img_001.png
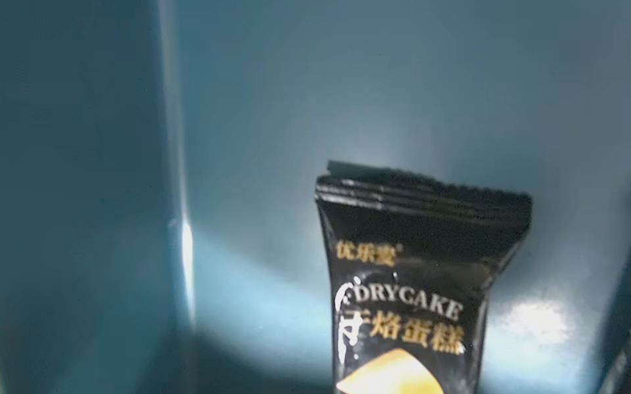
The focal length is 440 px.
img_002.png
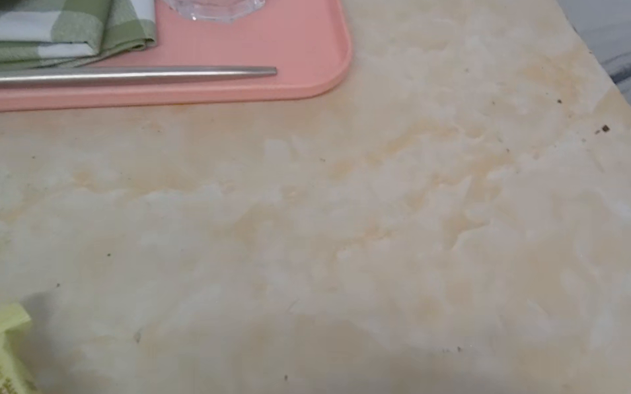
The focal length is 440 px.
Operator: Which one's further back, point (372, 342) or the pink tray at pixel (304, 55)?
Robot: the pink tray at pixel (304, 55)
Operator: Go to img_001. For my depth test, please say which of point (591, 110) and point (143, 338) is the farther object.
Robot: point (143, 338)
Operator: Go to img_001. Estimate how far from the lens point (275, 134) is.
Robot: 12.4 cm
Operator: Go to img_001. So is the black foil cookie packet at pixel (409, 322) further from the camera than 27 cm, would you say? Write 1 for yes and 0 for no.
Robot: 0
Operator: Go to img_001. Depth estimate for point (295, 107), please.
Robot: 12.0 cm
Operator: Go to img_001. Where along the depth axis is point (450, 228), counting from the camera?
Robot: 10.7 cm
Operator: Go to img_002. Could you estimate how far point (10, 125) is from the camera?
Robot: 23.0 cm
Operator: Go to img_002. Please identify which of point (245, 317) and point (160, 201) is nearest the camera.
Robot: point (245, 317)
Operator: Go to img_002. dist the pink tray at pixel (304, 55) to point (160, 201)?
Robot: 10.8 cm
